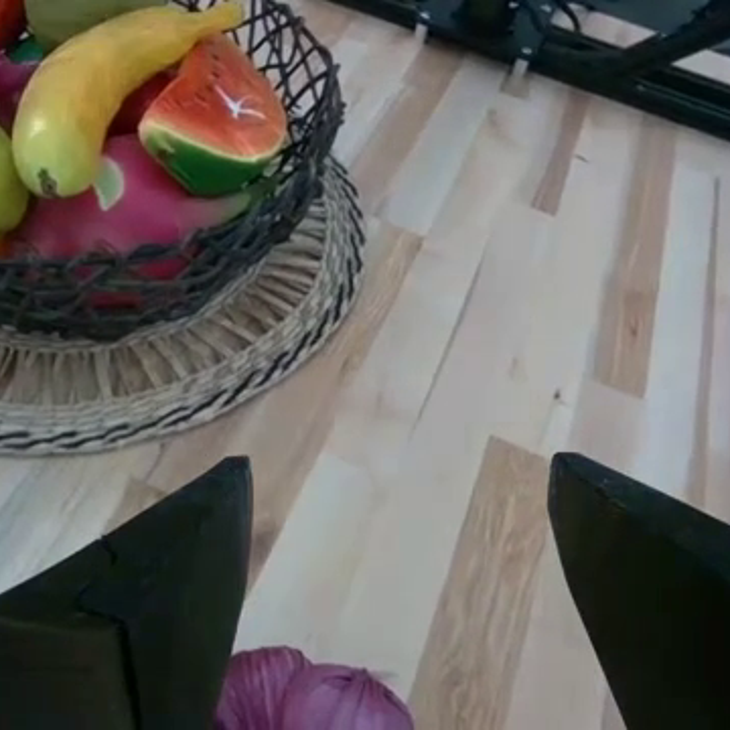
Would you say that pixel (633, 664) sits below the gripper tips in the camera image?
yes
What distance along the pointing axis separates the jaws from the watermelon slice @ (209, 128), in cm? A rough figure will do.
26 cm
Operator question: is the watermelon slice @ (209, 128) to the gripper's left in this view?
yes
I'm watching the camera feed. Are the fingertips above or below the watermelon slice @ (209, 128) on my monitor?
below
